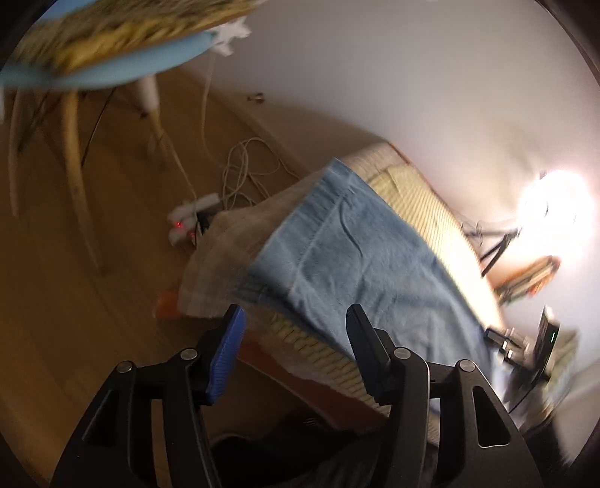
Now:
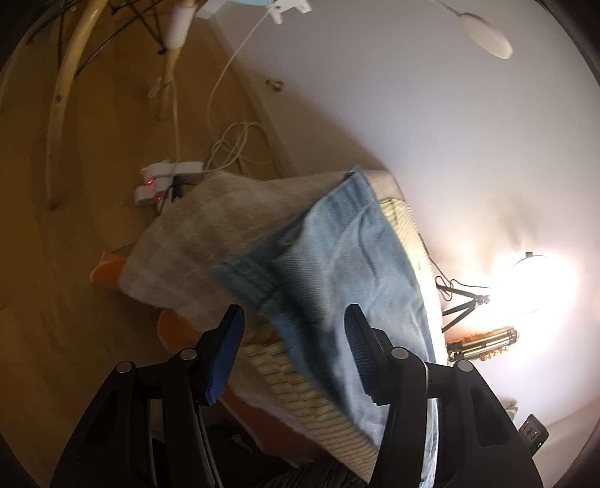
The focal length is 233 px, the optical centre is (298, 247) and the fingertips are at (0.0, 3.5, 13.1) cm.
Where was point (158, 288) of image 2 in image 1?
[208, 303]
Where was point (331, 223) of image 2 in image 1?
[307, 222]
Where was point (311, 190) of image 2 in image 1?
[296, 197]
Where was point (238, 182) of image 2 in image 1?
[236, 215]
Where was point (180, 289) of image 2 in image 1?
[222, 299]
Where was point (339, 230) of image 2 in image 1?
[317, 224]
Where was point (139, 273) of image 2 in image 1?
[190, 297]
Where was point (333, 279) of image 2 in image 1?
[310, 265]
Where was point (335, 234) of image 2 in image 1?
[311, 230]
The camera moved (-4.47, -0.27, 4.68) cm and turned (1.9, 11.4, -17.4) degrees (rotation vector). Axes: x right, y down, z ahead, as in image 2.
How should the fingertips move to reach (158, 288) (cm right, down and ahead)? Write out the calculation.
Same point in image 1: (208, 303)
Lens distortion: too large to triangulate
Estimated depth ≈ 14.7 cm
Right of the camera ≈ -10.3 cm
Down from the camera ≈ 3.0 cm
From the fingertips = (right, down, depth) − fingertips = (-10.3, 3.0, 14.7) − (0.0, 3.5, 13.1) = (-10.3, -0.5, 1.6) cm
Between the fingers? no
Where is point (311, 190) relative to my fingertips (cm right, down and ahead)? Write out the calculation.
Same point in image 1: (296, 197)
Lens distortion: small
Without the rotation = (296, 197) rotated by (-1.9, -11.4, 17.4) degrees = (264, 199)
Disparity in x = 264 − 311 = -47 px
Pixels from centre = 264 − 298 = -34 px
Depth = (focal length × move right − pixels from centre × move ahead) ÷ disparity = (233 × (-4.47) − (-34) × 4.68) ÷ (-47) = (-1041.51 − (-159.12)) ÷ (-47) = -882.39 ÷ (-47) = 18.8 cm
Right of the camera = (x − centre x) × depth ÷ focal length = (311 − 298) × 18.8 ÷ 233 = 1.0 cm
Down from the camera = (y − centre y) × depth ÷ focal length = (190 − 247) × 18.8 ÷ 233 = -4.6 cm
From the fingertips = (right, down, depth) − fingertips = (1.0, -4.6, 18.8) − (0.0, 3.5, 13.1) = (1.0, -8.1, 5.7) cm
Between the fingers? no
